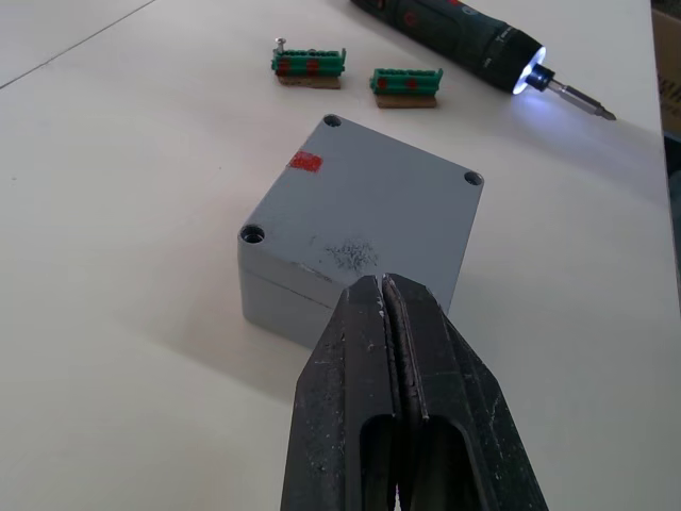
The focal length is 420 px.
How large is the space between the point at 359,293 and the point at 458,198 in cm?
9.5

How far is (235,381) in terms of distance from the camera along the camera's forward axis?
0.158 m

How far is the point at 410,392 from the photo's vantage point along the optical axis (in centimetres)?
6.1

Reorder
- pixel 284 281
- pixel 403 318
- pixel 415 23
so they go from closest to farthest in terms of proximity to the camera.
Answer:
pixel 403 318, pixel 284 281, pixel 415 23

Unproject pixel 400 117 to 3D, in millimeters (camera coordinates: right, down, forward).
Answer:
(38, -88, 269)

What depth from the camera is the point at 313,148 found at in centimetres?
16.1

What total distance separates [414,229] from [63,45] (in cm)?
25.2

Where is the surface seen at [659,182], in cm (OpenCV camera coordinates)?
(21.4, -4.8, 27.8)

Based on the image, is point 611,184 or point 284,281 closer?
point 284,281

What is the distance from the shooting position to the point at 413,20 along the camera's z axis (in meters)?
0.310

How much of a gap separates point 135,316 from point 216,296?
3.2 cm

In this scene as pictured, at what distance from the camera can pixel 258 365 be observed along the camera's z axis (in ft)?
0.534

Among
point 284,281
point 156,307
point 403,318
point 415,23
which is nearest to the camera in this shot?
point 403,318

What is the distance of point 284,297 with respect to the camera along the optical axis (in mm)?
146

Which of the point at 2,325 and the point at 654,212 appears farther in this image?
the point at 654,212

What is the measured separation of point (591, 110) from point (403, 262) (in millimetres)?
263

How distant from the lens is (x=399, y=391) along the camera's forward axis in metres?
0.063

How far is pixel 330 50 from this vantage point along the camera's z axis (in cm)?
27.0

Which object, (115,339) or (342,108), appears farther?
(342,108)

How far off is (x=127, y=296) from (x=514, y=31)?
0.294 metres

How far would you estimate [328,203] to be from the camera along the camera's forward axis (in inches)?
5.75

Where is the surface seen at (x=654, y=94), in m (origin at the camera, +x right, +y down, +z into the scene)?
(0.260, -0.132, 0.342)
